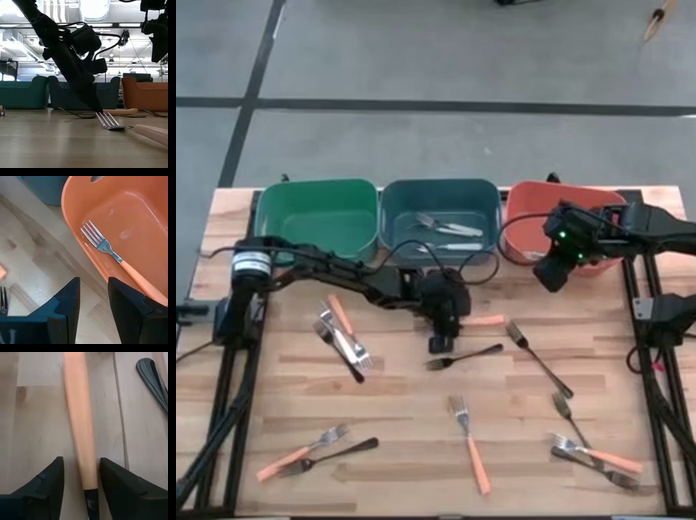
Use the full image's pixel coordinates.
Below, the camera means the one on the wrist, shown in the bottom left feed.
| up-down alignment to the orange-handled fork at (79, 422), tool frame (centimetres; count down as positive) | -3.0 |
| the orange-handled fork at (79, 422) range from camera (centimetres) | 10.3 |
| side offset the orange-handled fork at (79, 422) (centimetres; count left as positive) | +0.3 |
